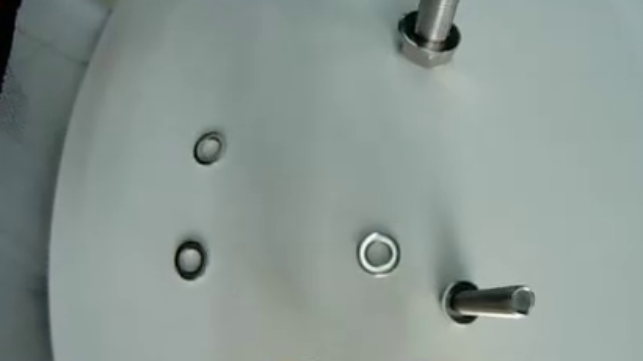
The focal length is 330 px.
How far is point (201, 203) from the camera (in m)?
0.153
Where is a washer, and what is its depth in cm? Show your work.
Position in the image: (378, 251)
Edge pixels: (358, 244), (397, 263)
Size in the image = √((397 - 358)² + (263 - 244)²) = 43 px
True size ≈ 1.9 cm
Distance from the camera = focal length × true size / size in the image = 330 × 1.9 / 43 = 14.6 cm
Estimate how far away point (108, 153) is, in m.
0.163
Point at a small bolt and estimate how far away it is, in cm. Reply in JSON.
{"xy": [488, 299], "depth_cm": 10.5}
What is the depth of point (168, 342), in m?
0.136
